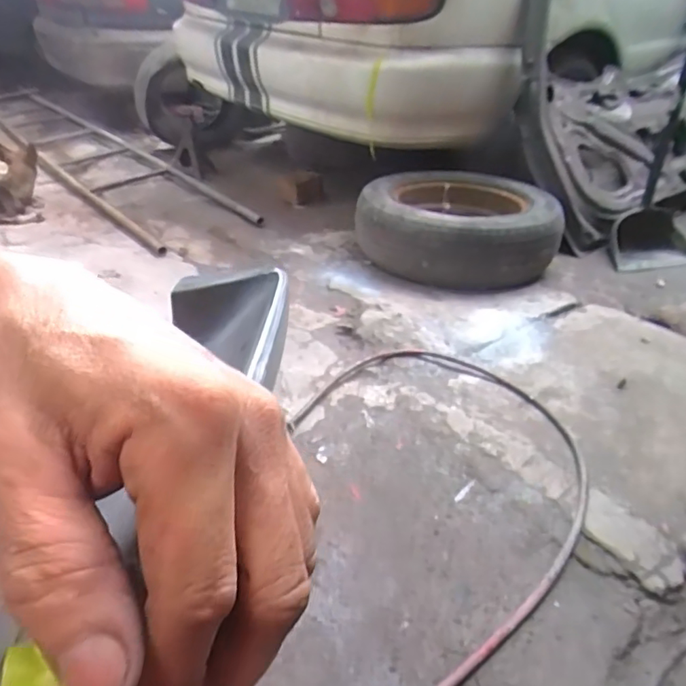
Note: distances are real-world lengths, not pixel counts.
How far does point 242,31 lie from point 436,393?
1.626 metres

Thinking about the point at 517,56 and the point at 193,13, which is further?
the point at 193,13

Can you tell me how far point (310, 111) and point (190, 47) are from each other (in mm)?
821

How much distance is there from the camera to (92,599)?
0.408 feet

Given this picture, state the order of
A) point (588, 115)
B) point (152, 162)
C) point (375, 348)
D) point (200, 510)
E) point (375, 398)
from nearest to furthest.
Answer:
point (200, 510) → point (375, 398) → point (375, 348) → point (588, 115) → point (152, 162)

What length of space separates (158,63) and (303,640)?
2608mm

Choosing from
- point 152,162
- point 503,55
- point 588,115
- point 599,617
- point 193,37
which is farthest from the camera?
point 152,162

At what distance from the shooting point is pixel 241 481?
15.0cm

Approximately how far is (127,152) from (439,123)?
5.077 ft

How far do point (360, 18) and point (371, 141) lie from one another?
352 mm

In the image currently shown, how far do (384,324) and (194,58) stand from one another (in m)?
1.596

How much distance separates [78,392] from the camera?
0.453 feet

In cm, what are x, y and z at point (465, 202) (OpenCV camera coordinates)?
(38.3, -44.0, 170.4)

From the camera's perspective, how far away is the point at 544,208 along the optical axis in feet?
4.834

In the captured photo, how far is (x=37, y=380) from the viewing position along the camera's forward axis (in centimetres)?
14.1

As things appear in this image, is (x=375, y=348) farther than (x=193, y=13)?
No

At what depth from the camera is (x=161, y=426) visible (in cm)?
13.3

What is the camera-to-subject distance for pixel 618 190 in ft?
5.864

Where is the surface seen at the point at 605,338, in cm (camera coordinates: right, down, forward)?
(58.9, -1.0, 122.4)

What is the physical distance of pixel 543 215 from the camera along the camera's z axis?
143.6cm

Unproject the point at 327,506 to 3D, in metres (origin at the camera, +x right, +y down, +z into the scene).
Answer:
(-0.024, 0.255, 0.851)

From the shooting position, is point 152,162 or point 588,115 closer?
point 588,115

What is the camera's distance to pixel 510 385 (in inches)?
43.41
